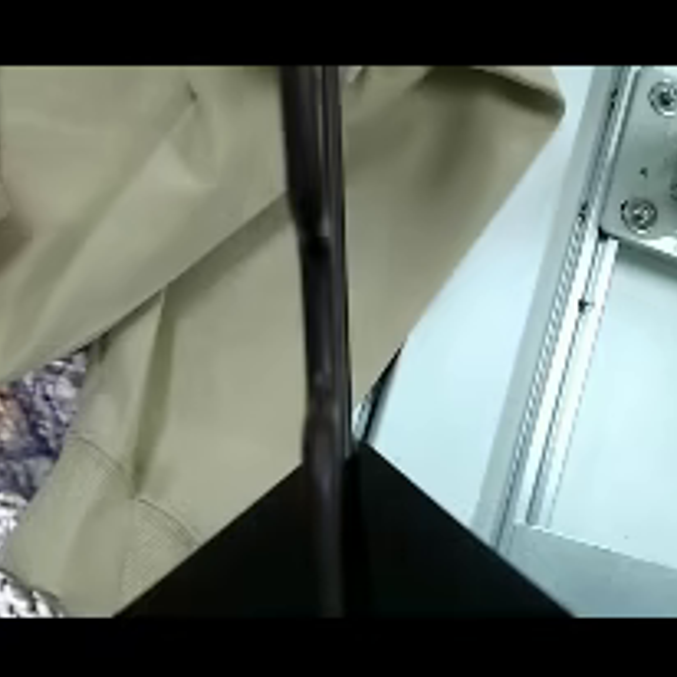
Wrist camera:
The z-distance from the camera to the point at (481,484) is 0.40 meters.
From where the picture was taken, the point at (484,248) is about 0.41 meters away.
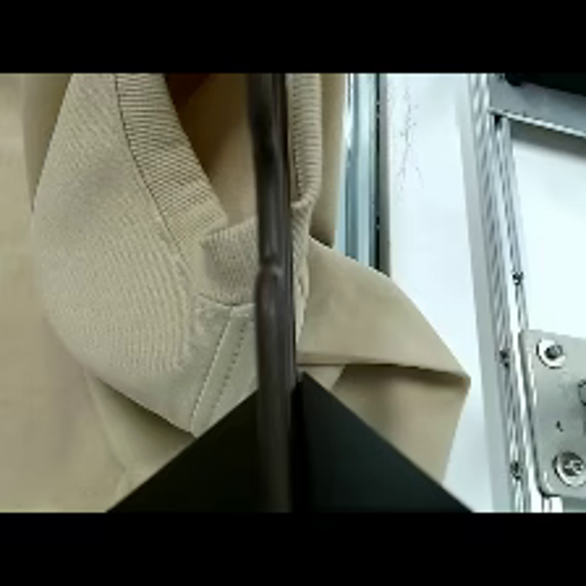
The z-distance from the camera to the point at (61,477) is 0.29 meters.
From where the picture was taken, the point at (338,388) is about 0.35 meters away.
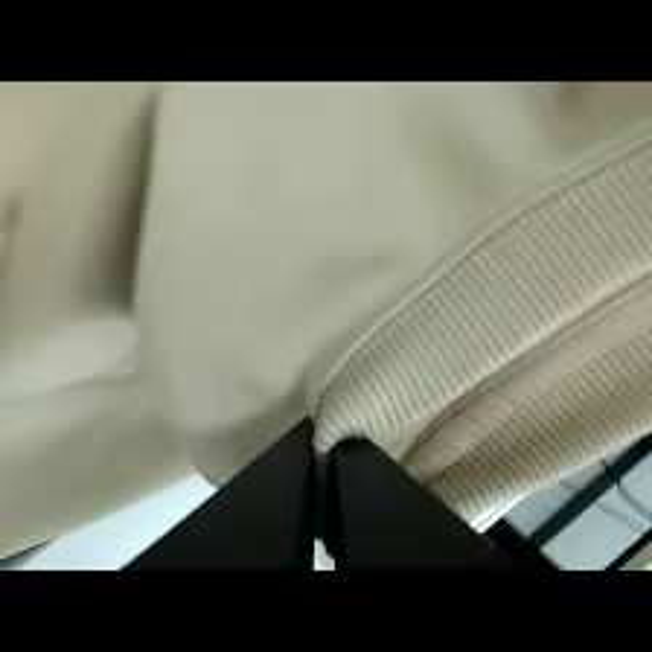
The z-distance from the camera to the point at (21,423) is 0.28 meters.
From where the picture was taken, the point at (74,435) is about 0.29 meters away.
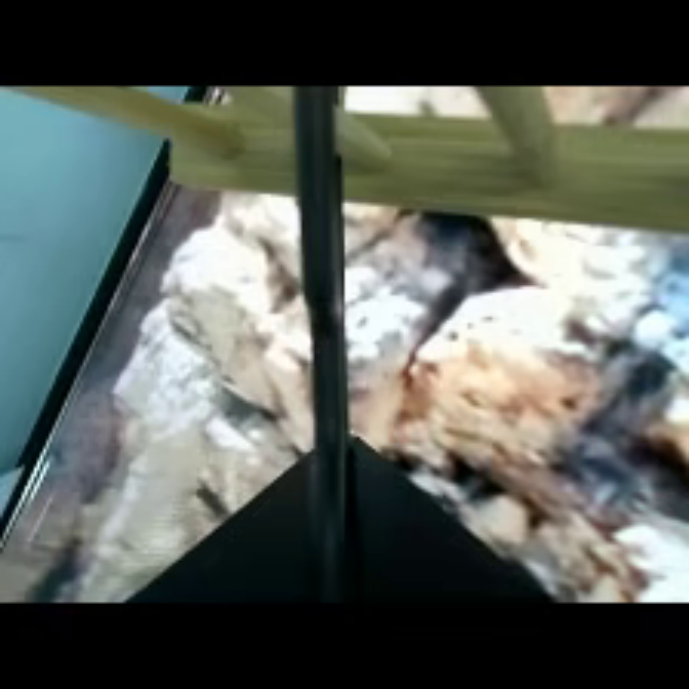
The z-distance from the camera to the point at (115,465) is 0.23 meters.
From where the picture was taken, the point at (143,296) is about 0.22 meters away.
